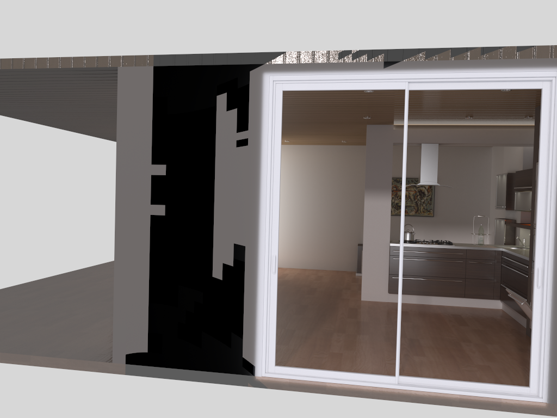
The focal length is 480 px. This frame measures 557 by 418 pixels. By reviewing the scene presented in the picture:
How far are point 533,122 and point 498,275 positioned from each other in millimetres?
2227

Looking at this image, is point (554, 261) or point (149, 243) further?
point (149, 243)

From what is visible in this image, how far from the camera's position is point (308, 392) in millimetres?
4127

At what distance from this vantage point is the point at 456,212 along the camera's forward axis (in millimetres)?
9988

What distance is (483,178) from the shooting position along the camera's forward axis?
988 centimetres

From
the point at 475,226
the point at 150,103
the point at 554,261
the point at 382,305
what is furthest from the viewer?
the point at 475,226

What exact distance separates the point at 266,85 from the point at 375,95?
5.38 ft

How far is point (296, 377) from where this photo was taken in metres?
4.15

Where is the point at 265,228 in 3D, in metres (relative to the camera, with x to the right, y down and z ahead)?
(-0.11, 0.17, 4.16)

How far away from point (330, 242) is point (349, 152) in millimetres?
1985

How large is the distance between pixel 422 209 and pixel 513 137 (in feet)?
10.7

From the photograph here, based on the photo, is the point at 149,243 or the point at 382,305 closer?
the point at 149,243

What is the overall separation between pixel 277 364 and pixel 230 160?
1.94 m

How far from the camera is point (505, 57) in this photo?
380 cm

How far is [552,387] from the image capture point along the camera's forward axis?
379cm

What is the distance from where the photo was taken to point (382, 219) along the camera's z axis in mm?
7369

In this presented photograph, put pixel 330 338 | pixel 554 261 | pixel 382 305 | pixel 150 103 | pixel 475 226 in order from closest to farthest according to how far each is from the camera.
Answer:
pixel 554 261 → pixel 150 103 → pixel 330 338 → pixel 382 305 → pixel 475 226

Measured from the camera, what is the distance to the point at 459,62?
3860 mm

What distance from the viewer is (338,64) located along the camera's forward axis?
4.02 metres

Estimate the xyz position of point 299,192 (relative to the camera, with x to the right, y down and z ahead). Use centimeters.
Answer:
(46, -36, 1054)

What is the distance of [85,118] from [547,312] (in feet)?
22.0

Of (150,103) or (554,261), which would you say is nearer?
(554,261)

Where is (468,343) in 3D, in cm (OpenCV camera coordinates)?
(210, 149, 534)
